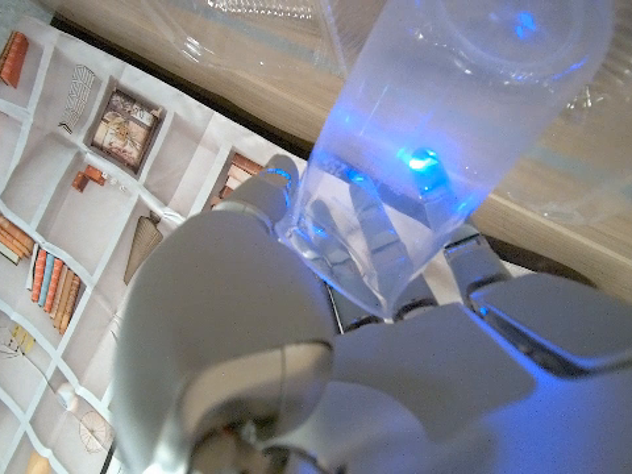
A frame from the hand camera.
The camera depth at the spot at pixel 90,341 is 52.0 centimetres.
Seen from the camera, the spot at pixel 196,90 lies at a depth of 55.6 centimetres.
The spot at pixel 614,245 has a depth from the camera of 27.7 centimetres.
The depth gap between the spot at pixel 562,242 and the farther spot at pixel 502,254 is 8.9 centimetres.
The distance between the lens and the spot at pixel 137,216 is 54.1 centimetres.
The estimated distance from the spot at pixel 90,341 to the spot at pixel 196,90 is 49.3 centimetres.
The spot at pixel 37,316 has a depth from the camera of 55.7 centimetres.
